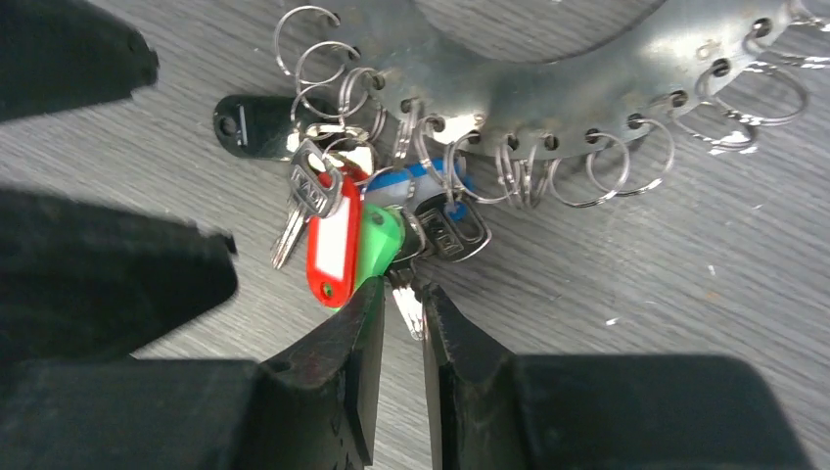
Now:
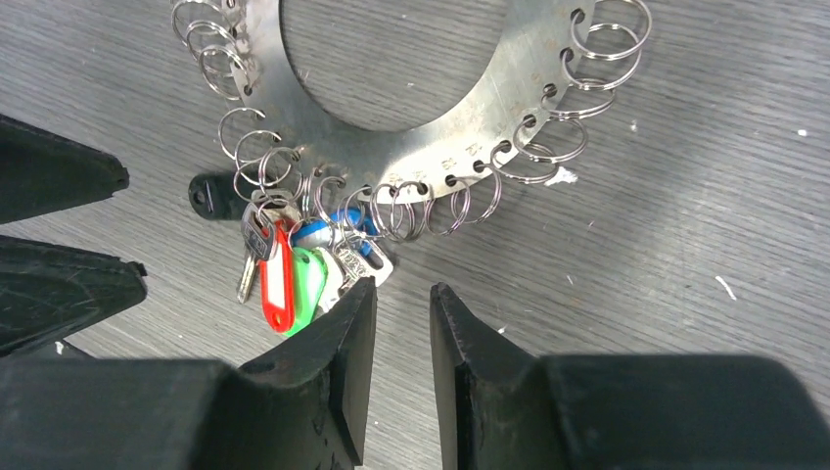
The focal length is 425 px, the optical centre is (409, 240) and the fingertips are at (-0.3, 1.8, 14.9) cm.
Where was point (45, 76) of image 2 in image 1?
out of view
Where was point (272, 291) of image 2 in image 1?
[323, 255]
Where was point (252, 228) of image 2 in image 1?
[304, 174]
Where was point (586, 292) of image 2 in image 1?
[729, 286]
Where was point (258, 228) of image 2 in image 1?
[314, 174]
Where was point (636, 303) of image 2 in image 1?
[788, 303]
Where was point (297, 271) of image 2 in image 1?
[362, 233]
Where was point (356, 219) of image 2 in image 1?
[454, 174]
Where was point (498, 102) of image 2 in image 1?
[683, 37]
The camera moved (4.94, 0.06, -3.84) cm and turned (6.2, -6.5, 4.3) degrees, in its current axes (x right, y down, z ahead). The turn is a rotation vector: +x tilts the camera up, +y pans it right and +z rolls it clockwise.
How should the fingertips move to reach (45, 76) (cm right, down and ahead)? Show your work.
Match in image 1: out of view, so can't triangulate
Depth by eye ≈ 21.2 cm
Right of the camera ≈ -18.4 cm
Down from the camera ≈ -8.3 cm
From the fingertips = (right, down, depth) - fingertips = (-18.4, -8.3, 21.2) - (-0.3, 1.8, 14.9) = (-18.1, -10.1, 6.3) cm
Would the fingertips close on that exact spot? no
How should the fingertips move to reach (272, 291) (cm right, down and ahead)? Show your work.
Match in image 1: (323, 255)
Lens distortion: small
Corrected for the turn = (323, 255) rotated by (-6.2, 6.5, -4.3) degrees = (375, 305)
Parallax in x = 375 - 272 = 103 px
Pixels from centre = 375 - 409 = -34 px
Depth = (focal length * move right - pixels from centre * move ahead) / parallax = (425 * 4.94 - (-34) * (-3.84)) / 103 = (2099.5 - 130.56) / 103 = 1968.94 / 103 = 19.1 cm
Right of the camera = (x - centre x) * depth / focal length = (272 - 409) * 19.1 / 425 = -6.2 cm
Down from the camera = (y - centre y) * depth / focal length = (291 - 240) * 19.1 / 425 = 2.3 cm
From the fingertips = (right, down, depth) - fingertips = (-6.2, 2.3, 19.1) - (-0.3, 1.8, 14.9) = (-5.9, 0.5, 4.2) cm
Would the fingertips close on that exact spot? no
